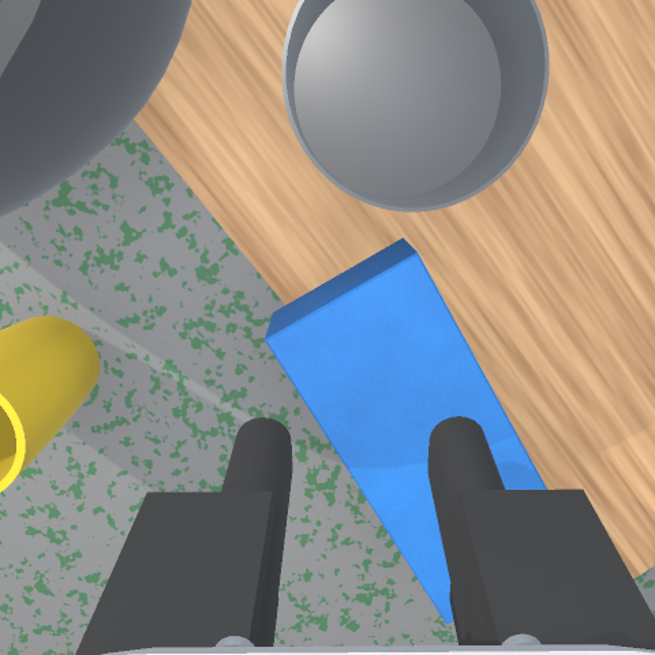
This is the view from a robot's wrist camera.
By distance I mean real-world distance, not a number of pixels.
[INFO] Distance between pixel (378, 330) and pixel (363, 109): 3.1 inches
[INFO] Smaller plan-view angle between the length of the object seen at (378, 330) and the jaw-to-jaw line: 60°
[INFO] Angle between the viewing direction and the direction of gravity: 15°
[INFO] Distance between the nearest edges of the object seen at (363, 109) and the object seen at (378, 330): 0.5 inches
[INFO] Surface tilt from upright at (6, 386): 0°
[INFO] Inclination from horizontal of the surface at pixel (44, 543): 0°
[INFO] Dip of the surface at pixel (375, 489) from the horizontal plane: 0°
